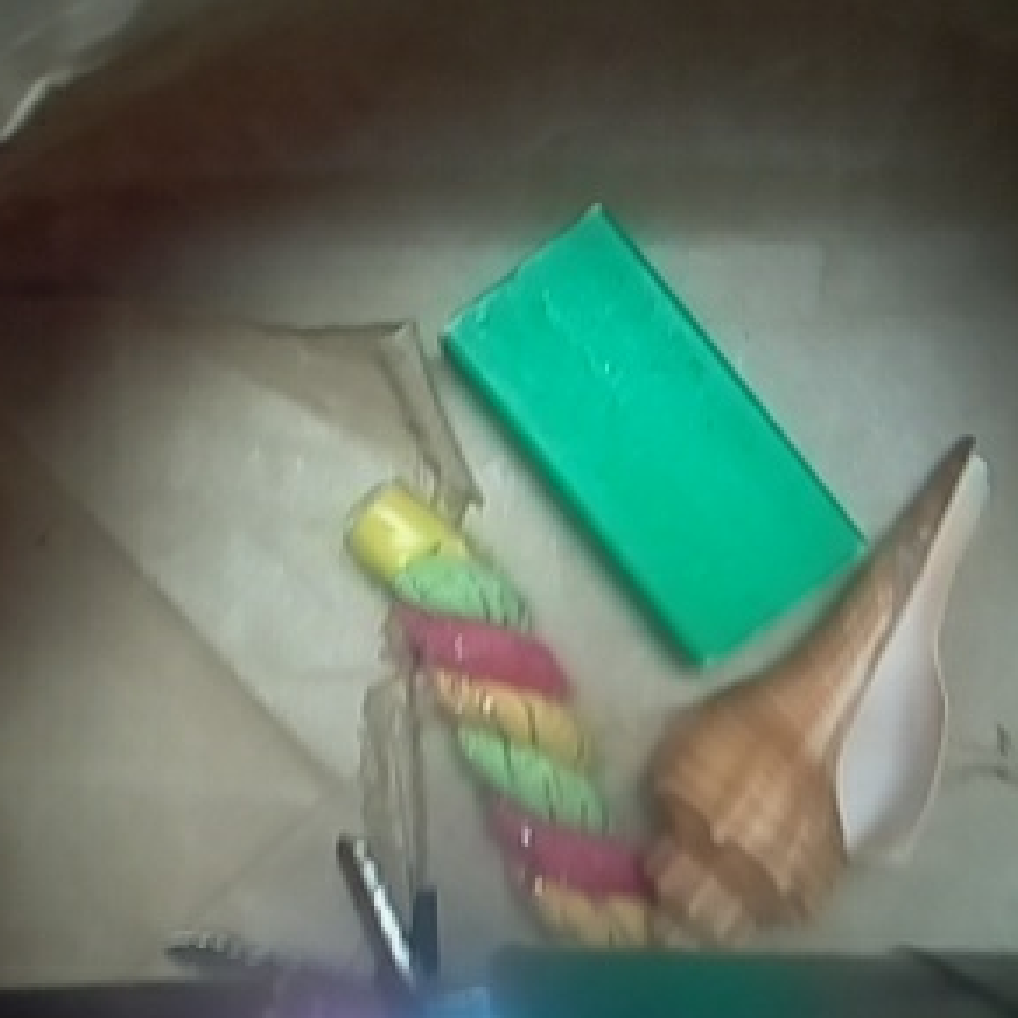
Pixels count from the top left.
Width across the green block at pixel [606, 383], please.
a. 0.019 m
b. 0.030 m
b.
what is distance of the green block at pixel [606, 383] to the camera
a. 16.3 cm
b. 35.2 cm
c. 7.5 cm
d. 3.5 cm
a.
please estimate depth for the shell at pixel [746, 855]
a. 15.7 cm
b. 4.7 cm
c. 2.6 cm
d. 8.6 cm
a.
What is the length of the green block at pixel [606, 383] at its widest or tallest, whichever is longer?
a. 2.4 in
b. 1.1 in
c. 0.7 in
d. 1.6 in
a.
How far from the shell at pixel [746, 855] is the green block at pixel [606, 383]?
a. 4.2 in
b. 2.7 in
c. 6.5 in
b.
